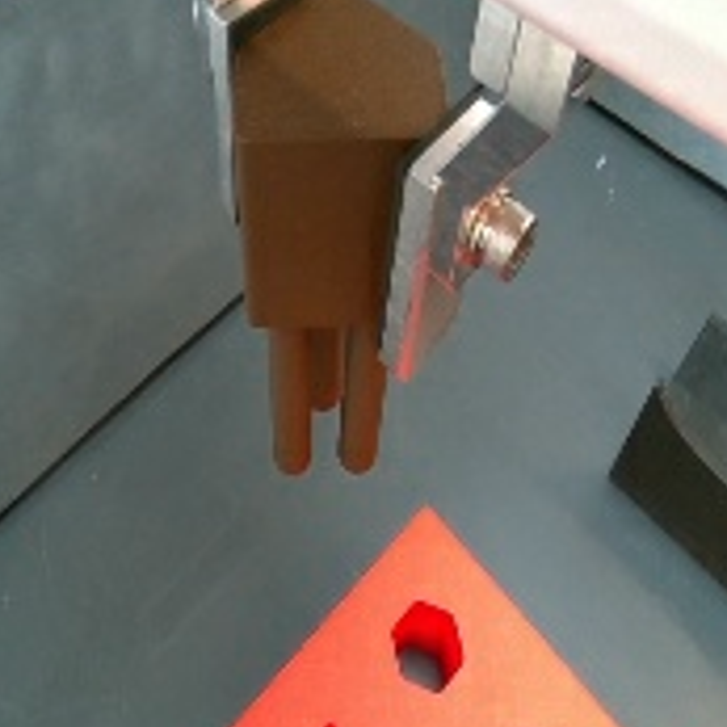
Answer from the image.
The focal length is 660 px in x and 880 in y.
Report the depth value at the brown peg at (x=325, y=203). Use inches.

approximately 5.3 inches

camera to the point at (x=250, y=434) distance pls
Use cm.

approximately 43.2 centimeters

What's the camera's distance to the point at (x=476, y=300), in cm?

approximately 49.5 centimeters

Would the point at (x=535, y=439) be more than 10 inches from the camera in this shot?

yes

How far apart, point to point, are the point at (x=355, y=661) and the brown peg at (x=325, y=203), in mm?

approximately 228 millimeters

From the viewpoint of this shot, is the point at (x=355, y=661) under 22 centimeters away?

no

